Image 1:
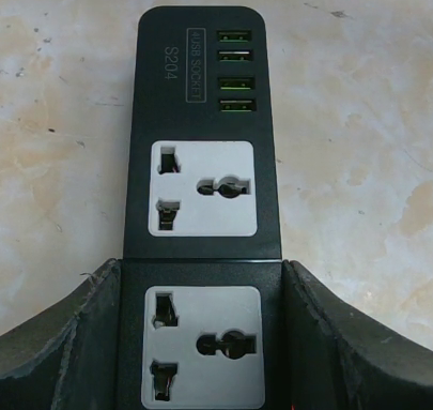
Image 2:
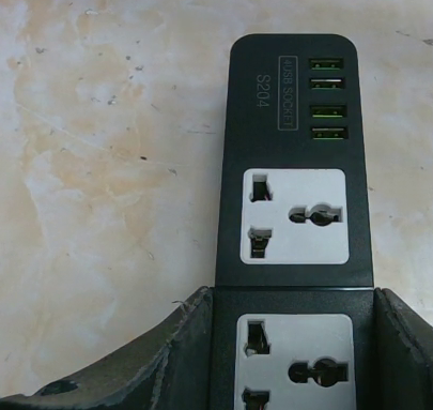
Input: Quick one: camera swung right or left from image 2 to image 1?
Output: Right
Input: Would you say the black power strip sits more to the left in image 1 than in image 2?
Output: Yes
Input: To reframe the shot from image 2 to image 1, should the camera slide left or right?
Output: Right
